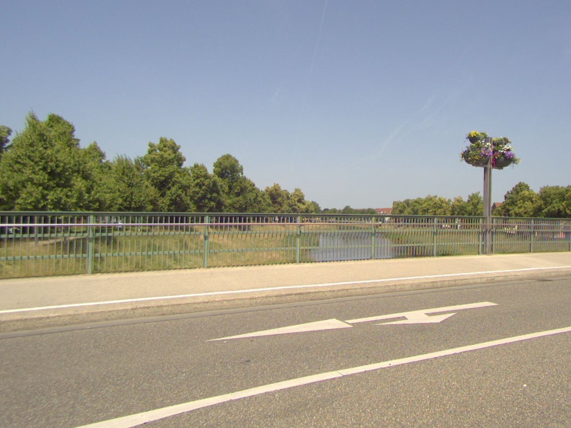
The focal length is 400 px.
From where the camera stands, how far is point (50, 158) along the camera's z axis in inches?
1026

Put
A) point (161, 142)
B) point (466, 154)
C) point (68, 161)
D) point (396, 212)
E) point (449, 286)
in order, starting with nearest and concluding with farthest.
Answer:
1. point (449, 286)
2. point (396, 212)
3. point (466, 154)
4. point (68, 161)
5. point (161, 142)

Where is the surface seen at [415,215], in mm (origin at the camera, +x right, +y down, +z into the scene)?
(4132, 61, 12559)

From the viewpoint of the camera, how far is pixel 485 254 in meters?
12.8

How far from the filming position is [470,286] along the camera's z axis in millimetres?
8367

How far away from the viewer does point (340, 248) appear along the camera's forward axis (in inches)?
449

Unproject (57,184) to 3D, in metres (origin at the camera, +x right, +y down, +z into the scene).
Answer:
(-14.96, -1.89, 26.97)

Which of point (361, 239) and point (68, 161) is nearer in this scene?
point (361, 239)

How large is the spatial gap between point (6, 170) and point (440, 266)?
25.8 m

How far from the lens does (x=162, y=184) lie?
67726 mm

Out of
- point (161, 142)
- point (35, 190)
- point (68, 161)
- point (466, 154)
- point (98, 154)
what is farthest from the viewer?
point (161, 142)

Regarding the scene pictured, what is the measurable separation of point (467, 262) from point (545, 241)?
7080 millimetres

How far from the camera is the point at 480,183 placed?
13.9 meters

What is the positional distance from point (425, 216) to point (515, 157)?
4.18m

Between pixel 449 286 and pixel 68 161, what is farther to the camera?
pixel 68 161

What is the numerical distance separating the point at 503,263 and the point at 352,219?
431 centimetres

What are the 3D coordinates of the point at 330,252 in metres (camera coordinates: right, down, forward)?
(1.28, 1.05, 11.25)

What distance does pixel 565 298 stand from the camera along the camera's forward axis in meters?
6.90

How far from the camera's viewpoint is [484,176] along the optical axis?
1378 centimetres

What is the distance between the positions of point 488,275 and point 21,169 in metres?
27.4

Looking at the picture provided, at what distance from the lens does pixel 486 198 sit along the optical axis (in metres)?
13.8

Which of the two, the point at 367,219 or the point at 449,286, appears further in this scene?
the point at 367,219

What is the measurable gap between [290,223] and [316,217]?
0.79m
